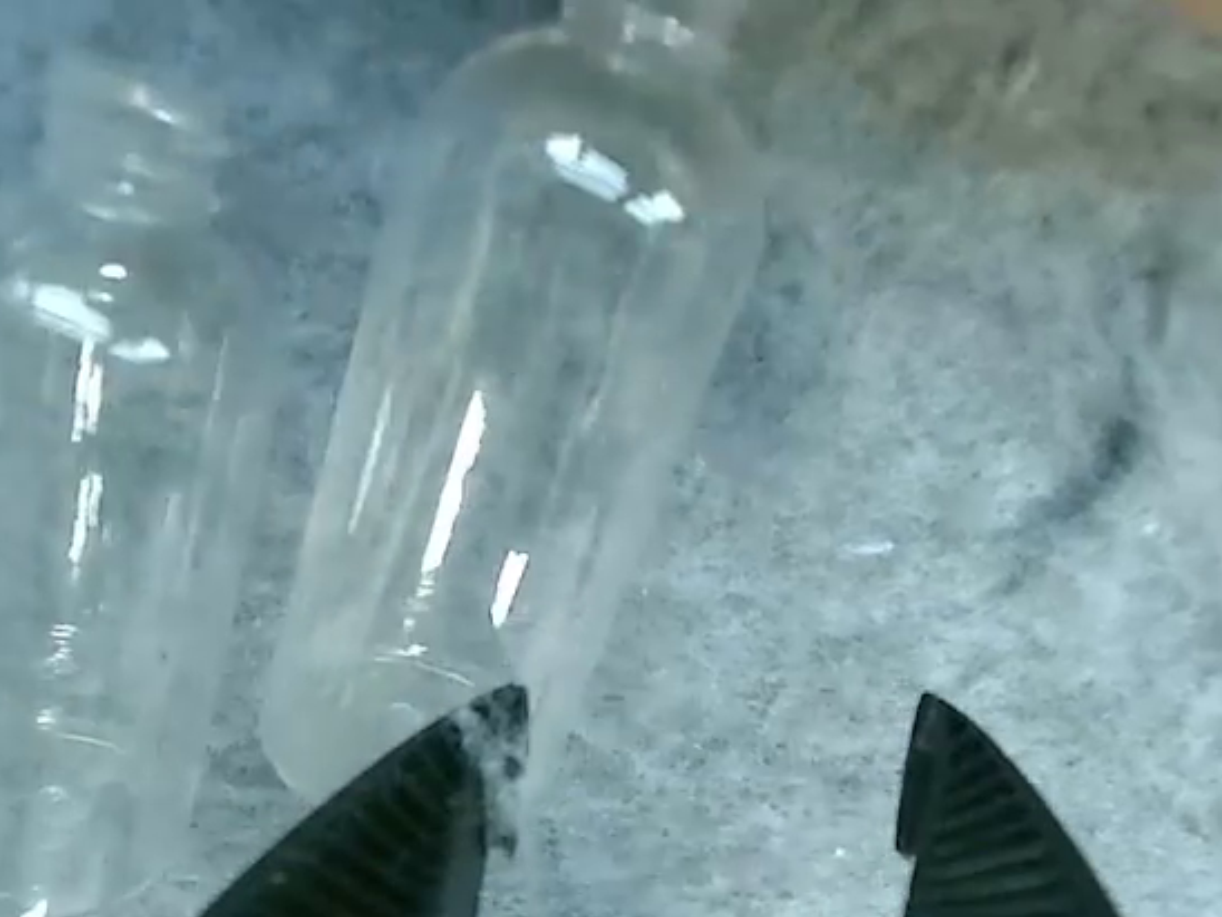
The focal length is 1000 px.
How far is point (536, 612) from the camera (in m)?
0.16
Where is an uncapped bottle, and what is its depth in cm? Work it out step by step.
Position in the image: (531, 400)
Edges: (348, 363), (669, 471)
Size in the image = √((669 - 348)² + (471 - 363)²) = 339 px
Physical size ≈ 4.9 cm
Depth = focal length × physical size / size in the image = 1000 × 4.9 / 339 = 14.5 cm
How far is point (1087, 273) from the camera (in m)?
0.14
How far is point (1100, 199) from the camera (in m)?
0.13
